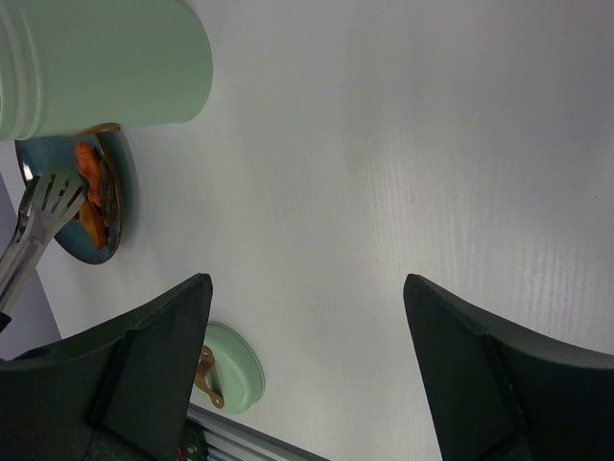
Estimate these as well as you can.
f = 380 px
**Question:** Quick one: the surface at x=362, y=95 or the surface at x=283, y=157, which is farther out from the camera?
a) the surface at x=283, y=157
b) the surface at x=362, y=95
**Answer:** a

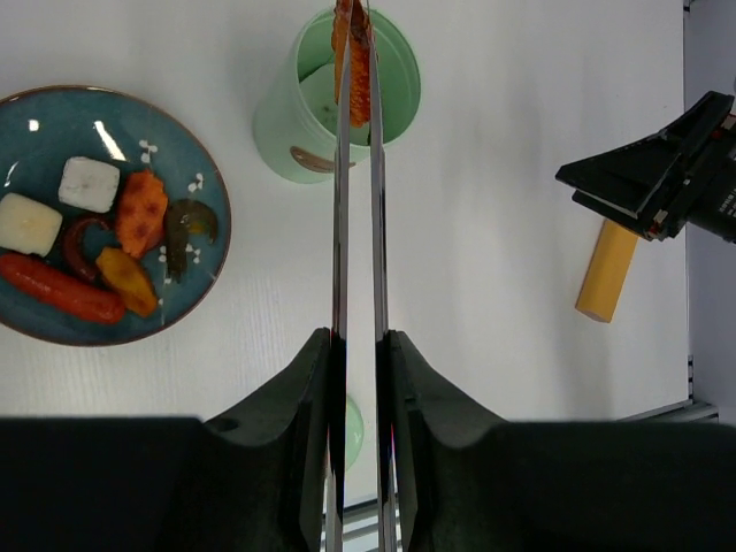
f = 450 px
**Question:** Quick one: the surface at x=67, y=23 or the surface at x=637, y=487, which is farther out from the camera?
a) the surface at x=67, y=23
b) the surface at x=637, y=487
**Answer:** a

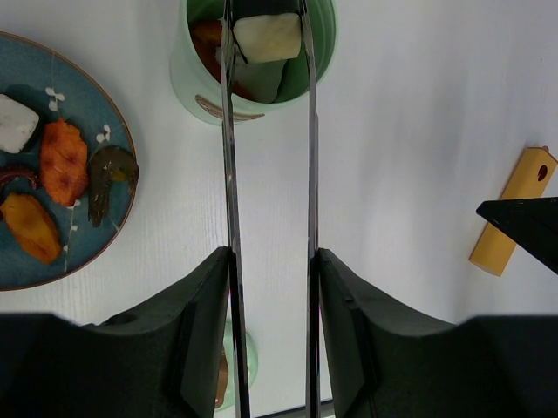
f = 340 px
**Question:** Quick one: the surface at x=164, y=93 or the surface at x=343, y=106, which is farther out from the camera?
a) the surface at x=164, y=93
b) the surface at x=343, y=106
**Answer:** b

